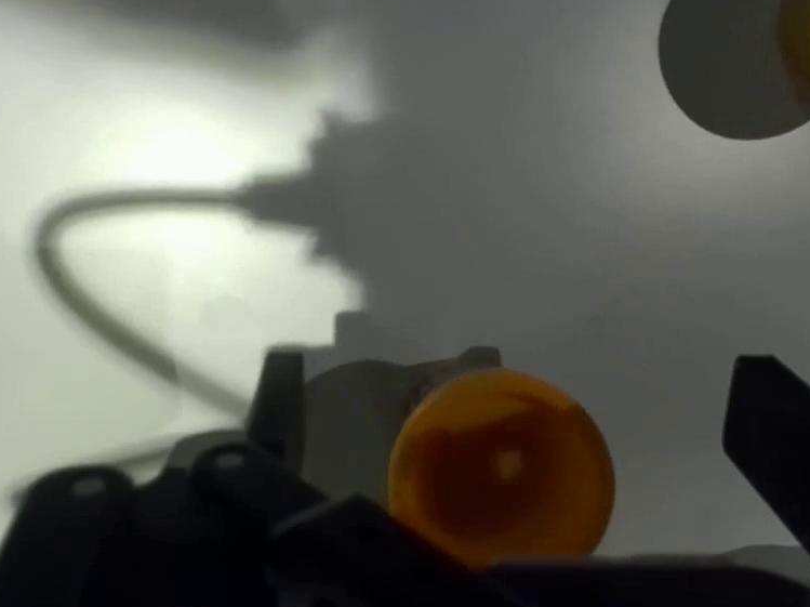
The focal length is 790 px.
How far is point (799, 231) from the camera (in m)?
0.230
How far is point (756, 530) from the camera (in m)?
0.239
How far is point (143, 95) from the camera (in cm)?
21.8
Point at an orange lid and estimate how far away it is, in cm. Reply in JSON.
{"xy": [502, 477], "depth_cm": 17.9}
